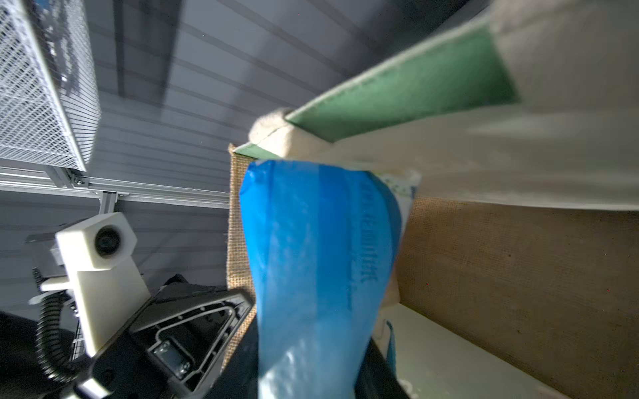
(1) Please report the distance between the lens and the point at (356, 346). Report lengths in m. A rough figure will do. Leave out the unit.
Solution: 0.06
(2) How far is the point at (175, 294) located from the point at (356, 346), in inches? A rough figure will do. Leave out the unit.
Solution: 6
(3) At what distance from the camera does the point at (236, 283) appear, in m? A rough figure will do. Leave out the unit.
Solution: 0.16
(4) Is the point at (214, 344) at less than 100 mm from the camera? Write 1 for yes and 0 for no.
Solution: 0
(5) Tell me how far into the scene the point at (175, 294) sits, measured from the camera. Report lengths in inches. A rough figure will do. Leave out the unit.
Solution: 7
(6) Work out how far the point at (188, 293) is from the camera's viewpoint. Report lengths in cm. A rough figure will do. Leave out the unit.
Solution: 17
